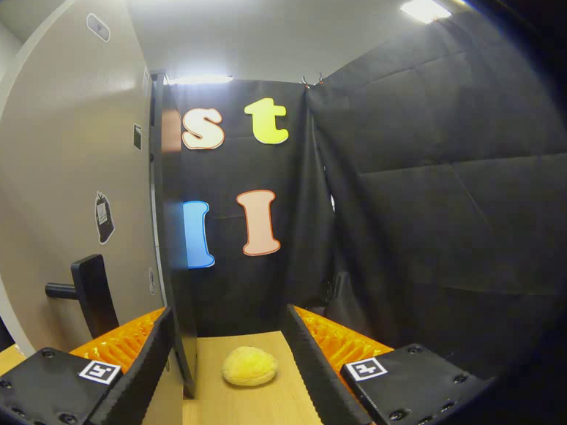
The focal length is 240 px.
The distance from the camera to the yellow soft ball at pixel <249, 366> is 0.531 m.
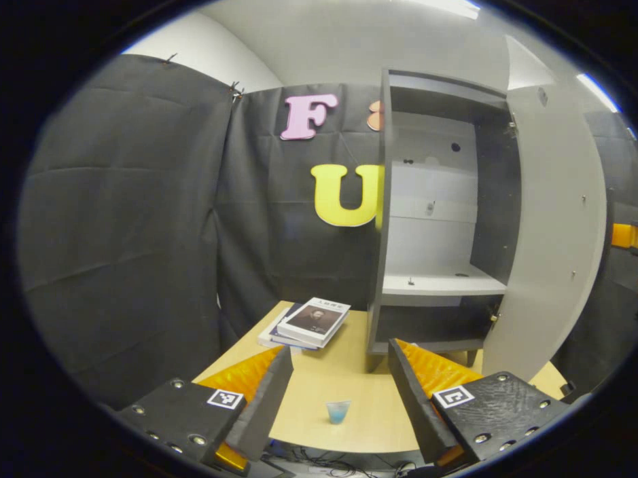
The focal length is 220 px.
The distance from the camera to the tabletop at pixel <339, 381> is 0.518 m.
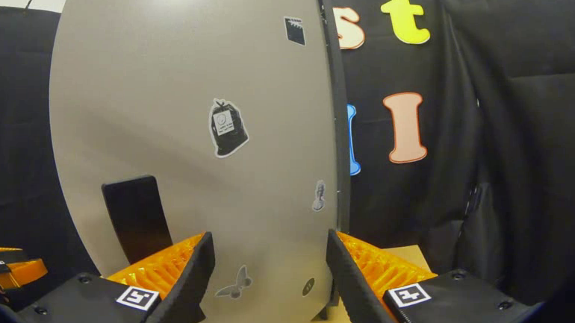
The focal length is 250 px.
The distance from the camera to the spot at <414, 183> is 0.892 m.
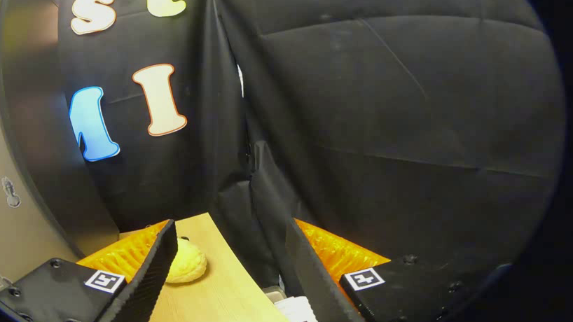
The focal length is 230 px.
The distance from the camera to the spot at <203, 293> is 0.490 m.
